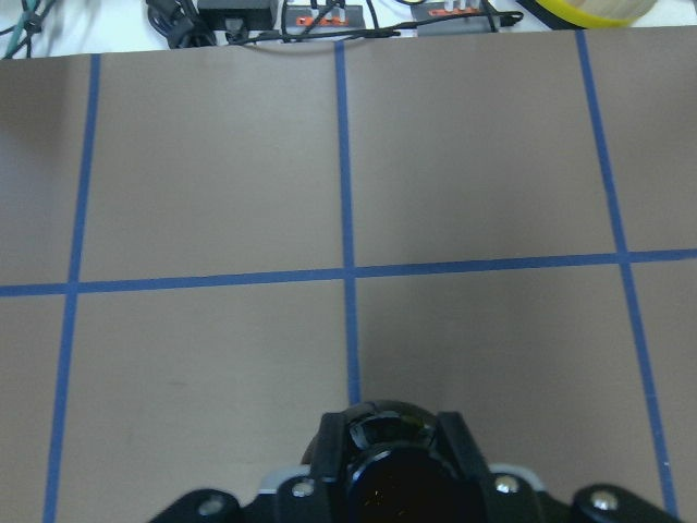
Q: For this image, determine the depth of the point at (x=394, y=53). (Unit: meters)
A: 0.497 m.
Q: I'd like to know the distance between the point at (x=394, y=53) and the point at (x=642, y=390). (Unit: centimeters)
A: 37.8 cm.
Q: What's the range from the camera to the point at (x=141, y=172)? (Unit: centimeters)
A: 46.6 cm.
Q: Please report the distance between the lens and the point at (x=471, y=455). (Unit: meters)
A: 0.129 m.
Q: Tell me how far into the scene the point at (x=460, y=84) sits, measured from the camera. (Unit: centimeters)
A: 48.9 cm.
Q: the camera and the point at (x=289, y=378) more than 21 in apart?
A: No.
